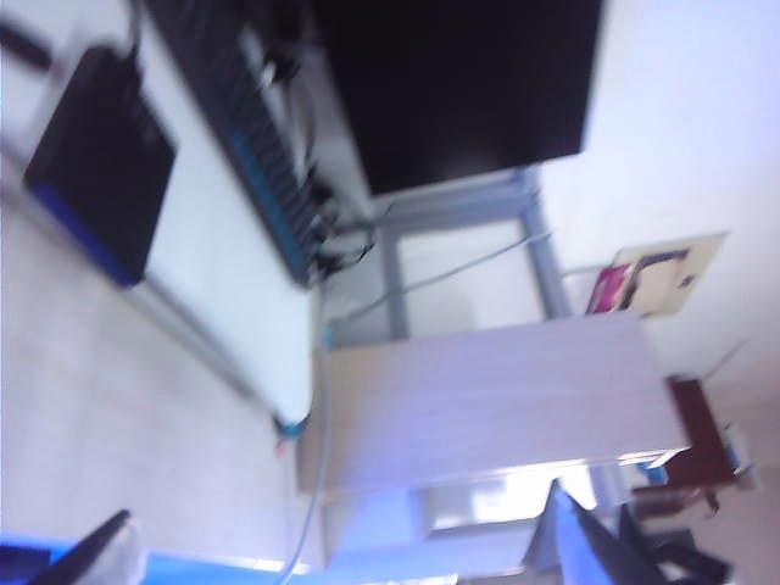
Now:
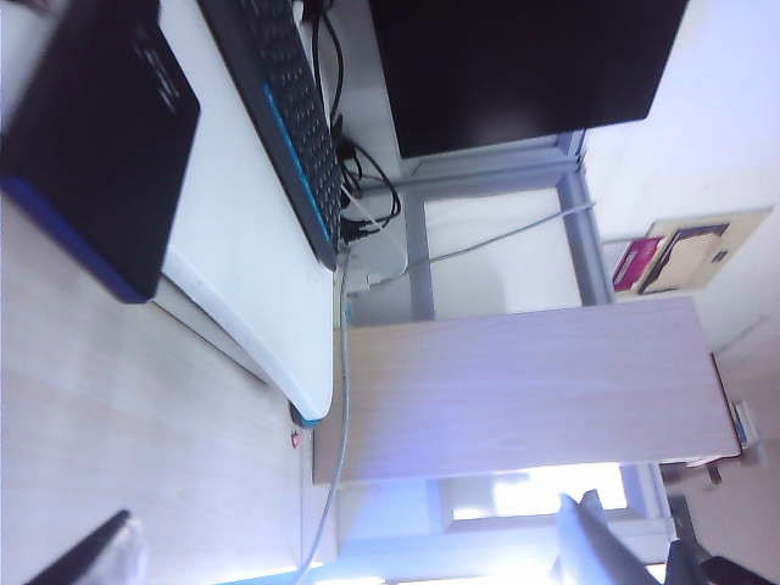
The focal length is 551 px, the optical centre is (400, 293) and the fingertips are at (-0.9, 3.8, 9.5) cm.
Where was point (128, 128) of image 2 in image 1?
[119, 160]
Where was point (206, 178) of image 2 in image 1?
[184, 206]
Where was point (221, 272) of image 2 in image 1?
[199, 277]
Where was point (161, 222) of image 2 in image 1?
[147, 227]
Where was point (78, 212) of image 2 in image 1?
[86, 210]
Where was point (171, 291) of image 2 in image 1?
[158, 295]
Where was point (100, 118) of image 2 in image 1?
[98, 152]
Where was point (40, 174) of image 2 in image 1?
[59, 183]
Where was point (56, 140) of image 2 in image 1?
[69, 162]
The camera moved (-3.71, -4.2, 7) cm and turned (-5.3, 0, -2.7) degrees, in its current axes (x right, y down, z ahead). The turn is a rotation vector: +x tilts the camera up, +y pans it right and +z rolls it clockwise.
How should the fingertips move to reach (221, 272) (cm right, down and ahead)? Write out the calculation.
Same point in image 1: (199, 277)
Lens distortion: small
Corrected for the turn = (199, 277) rotated by (5.3, 0, 2.7) degrees = (200, 216)
Disparity in y = 216 − 272 = -56 px
Pixels from centre = 216 − 293 = -77 px
Depth = (focal length × move down − pixels from centre × move ahead) / disparity = (551 × (-4.2) − (-77) × 7) / (-56) = (-2314.2 − (-539)) / (-56) = -1775.2 / (-56) = 31.7 cm
Right of the camera = (x − centre x) × depth / focal length = (221 − 400) × 31.7 / 551 = -10.3 cm
Down from the camera = (y − centre y) × depth / focal length = (272 − 293) × 31.7 / 551 = -1.2 cm
From the fingertips = (right, down, depth) − fingertips = (-10.3, -1.2, 31.7) − (-0.9, 3.8, 9.5) = (-9.4, -5.0, 22.2) cm
If I closed now, would that point be between the fingertips? no
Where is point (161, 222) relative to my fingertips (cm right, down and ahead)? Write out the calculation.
Same point in image 1: (147, 227)
Lens distortion: small
Corrected for the turn = (147, 227) rotated by (5.3, 0, 2.7) degrees = (147, 162)
Disparity in y = 162 − 222 = -60 px
Pixels from centre = 162 − 293 = -131 px
Depth = (focal length × move down − pixels from centre × move ahead) / disparity = (551 × (-4.2) − (-131) × 7) / (-60) = (-2314.2 − (-917)) / (-60) = -1397.2 / (-60) = 23.3 cm
Right of the camera = (x − centre x) × depth / focal length = (161 − 400) × 23.3 / 551 = -10.1 cm
Down from the camera = (y − centre y) × depth / focal length = (222 − 293) × 23.3 / 551 = -3.0 cm
From the fingertips = (right, down, depth) − fingertips = (-10.1, -3.0, 23.3) − (-0.9, 3.8, 9.5) = (-9.2, -6.8, 13.8) cm
If I closed now, would that point be between the fingertips? no
